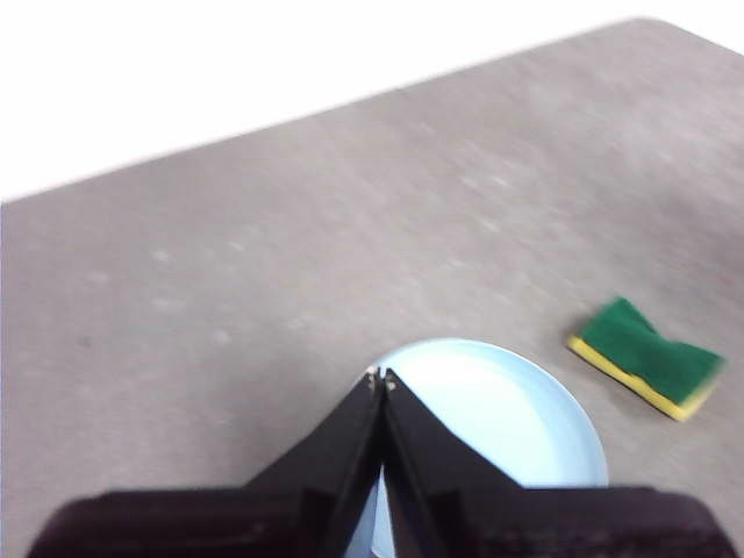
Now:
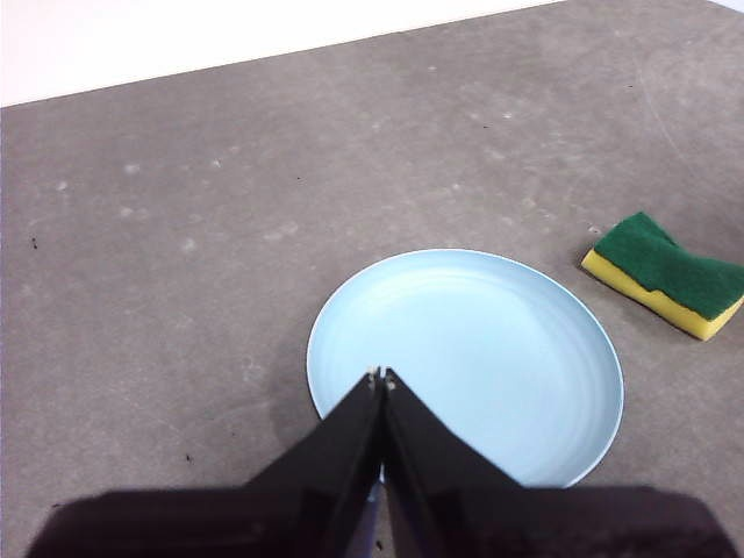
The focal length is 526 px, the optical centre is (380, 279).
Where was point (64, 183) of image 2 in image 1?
[104, 275]
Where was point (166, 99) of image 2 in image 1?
[186, 176]
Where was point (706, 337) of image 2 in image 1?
[681, 419]
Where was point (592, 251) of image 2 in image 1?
[578, 338]
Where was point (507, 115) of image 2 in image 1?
[500, 180]
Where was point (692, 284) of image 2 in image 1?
[665, 370]
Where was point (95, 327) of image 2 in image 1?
[150, 426]
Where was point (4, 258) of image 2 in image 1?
[60, 358]
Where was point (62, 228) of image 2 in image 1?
[108, 324]
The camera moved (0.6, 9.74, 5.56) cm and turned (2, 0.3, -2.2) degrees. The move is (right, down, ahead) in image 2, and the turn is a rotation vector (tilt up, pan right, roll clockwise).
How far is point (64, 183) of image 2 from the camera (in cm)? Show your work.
In image 1: (104, 275)
Lens distortion: small
With the camera's turn undone = (104, 275) rotated by (-2, -0.3, 2.2) degrees = (100, 283)
Disparity in y = 283 - 183 = 100 px
Pixels from centre = 283 - 279 = 4 px
Depth = (focal length · move down - pixels from centre · move ahead) / disparity = (526 · 9.74 - 4 · 5.56) / 100 = (5123.24 - 22.24) / 100 = 5101 / 100 = 51.0 cm
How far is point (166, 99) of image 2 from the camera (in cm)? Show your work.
In image 1: (186, 176)
Lens distortion: small
With the camera's turn undone = (186, 176) rotated by (-2, -0.3, 2.2) degrees = (188, 187)
Disparity in y = 187 - 99 = 88 px
Pixels from centre = 187 - 279 = -92 px
Depth = (focal length · move down - pixels from centre · move ahead) / disparity = (526 · 9.74 - (-92) · 5.56) / 88 = (5123.24 - (-511.52)) / 88 = 5634.76 / 88 = 64.0 cm
